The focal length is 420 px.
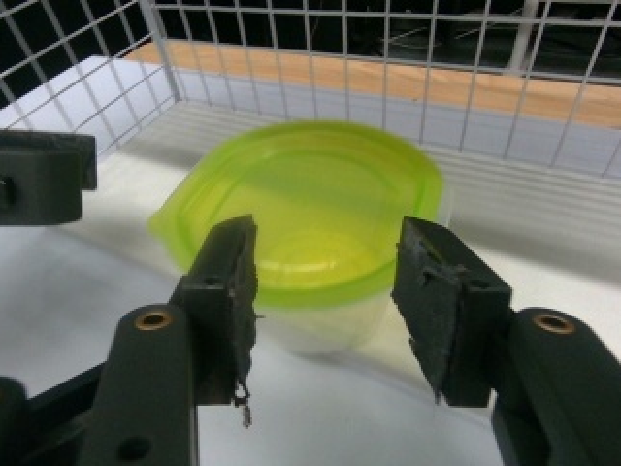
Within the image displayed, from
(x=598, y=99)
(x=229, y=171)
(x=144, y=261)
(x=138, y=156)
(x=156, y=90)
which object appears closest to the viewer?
(x=229, y=171)

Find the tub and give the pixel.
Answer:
(311,206)

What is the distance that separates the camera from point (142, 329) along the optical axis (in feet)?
0.222

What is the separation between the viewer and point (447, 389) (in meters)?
0.082

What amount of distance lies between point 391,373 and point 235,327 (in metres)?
0.125

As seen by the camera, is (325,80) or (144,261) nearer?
(144,261)

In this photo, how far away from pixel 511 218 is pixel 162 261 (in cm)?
19.0

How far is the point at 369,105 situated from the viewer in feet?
1.068

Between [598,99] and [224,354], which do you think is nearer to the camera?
[224,354]

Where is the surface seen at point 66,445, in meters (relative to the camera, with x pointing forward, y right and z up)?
(0.059, -0.036, -0.031)

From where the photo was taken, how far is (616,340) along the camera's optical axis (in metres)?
0.177

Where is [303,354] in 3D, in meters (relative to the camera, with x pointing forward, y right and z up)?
(0.200, -0.004, -0.057)

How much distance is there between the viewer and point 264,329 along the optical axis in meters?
0.210

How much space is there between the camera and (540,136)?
0.900 ft

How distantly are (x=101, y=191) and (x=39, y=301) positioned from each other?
8.3cm

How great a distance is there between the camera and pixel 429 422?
175 mm

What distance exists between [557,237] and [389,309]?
0.309 ft

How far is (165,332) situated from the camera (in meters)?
0.067
